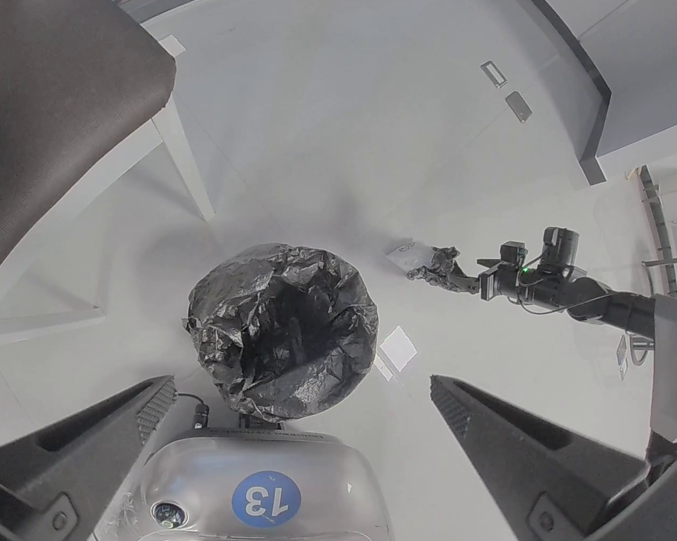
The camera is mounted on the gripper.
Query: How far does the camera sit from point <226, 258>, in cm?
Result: 56.6 cm
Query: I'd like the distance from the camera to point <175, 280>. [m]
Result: 0.526 m
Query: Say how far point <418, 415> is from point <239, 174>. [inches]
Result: 30.1 in
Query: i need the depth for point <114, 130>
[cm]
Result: 13.7 cm
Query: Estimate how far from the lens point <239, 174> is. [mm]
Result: 582 mm
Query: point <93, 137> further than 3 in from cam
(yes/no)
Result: yes
